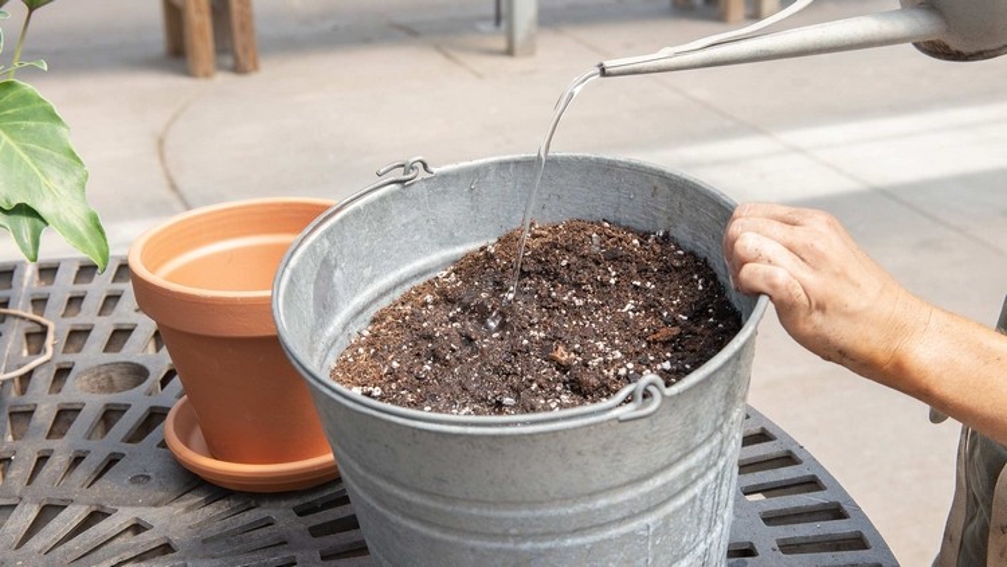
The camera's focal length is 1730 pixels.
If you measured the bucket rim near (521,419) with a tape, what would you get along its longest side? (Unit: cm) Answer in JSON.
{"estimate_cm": 24.5}
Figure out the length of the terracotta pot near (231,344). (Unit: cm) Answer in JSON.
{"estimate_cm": 19.7}
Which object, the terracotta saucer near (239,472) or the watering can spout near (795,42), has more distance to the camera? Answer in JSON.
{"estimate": "terracotta saucer"}
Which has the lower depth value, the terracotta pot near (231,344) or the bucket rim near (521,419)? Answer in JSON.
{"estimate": "bucket rim"}
